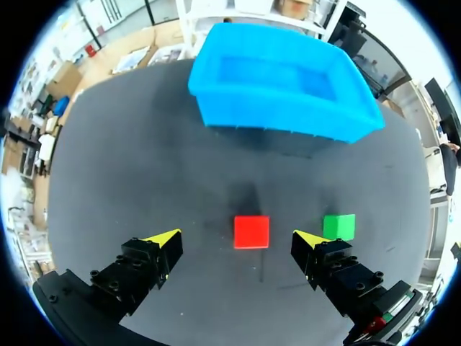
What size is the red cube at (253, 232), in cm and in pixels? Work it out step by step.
Actual span ≈ 3.0 cm
Edges: (234, 232), (269, 232)
Span in pixels = 269 - 234 = 35 px
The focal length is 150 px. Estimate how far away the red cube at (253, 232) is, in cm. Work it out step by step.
Distance = focal length * actual span / span in pixels = 150 * 3.0 / 35 = 12.9 cm
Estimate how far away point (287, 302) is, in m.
0.133
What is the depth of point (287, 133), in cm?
17.6
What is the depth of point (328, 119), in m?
0.135
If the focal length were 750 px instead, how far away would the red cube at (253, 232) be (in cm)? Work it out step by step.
Distance = focal length * actual span / span in pixels = 750 * 3.0 / 35 = 64.3 cm
